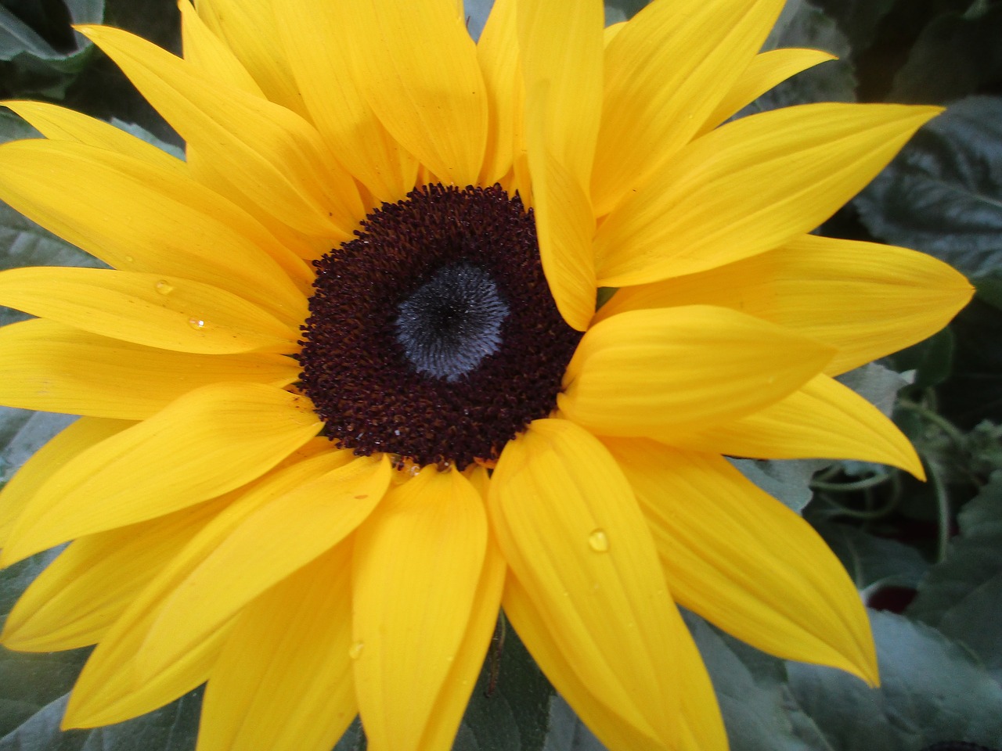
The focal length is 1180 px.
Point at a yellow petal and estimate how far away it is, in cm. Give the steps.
Location: (825, 294)
Edge pixels: (618, 292), (969, 297)
Size in the image = √((969 - 618)² + (297 - 292)²) = 351 px
True size ≈ 5.8 cm
Depth = focal length × true size / size in the image = 1180 × 5.8 / 351 = 19.5 cm
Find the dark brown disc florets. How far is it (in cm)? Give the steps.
Location: (436, 329)
Edge pixels: (374, 451), (502, 189)
Size in the image = √((502 - 374)² + (451 - 189)²) = 292 px
True size ≈ 6.1 cm
Depth = focal length × true size / size in the image = 1180 × 6.1 / 292 = 24.7 cm
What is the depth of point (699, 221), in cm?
19.6
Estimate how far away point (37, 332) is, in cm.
22.2
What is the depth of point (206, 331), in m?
0.236
